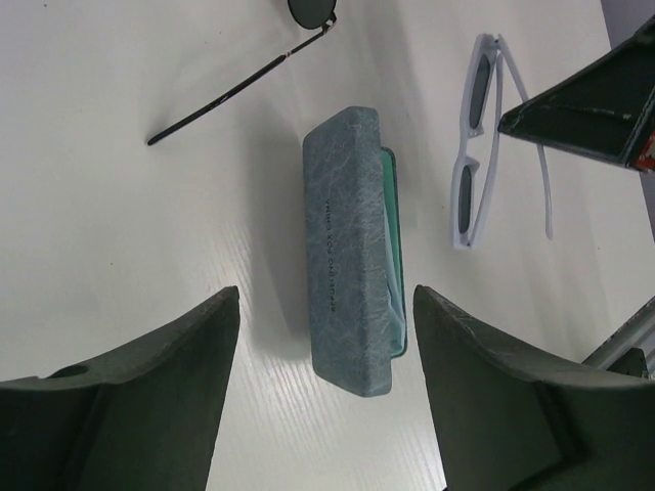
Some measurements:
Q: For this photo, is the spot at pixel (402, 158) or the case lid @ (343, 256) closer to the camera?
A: The case lid @ (343, 256).
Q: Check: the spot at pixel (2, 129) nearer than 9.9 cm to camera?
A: No.
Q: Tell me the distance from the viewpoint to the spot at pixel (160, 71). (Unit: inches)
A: 10 in.
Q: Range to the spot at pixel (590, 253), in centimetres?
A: 49 cm.
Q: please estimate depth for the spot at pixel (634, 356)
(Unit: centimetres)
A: 50 cm.
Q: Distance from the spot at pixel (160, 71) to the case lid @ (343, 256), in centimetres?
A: 16 cm.
